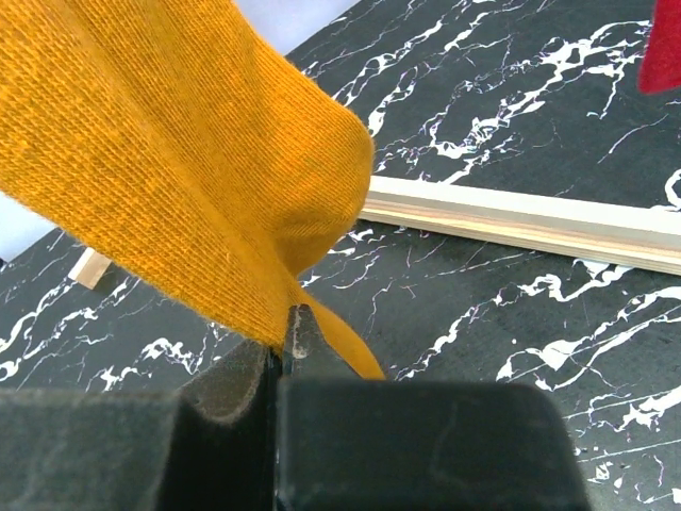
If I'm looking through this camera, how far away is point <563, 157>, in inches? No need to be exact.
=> 13 inches.
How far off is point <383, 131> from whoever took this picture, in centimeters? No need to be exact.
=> 40 centimeters.
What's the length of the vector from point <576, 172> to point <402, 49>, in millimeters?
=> 217 millimeters.
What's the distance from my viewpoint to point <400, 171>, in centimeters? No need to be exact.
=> 37 centimeters.
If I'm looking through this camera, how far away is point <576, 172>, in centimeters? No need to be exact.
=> 32 centimeters.
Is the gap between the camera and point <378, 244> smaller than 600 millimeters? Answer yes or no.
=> Yes.
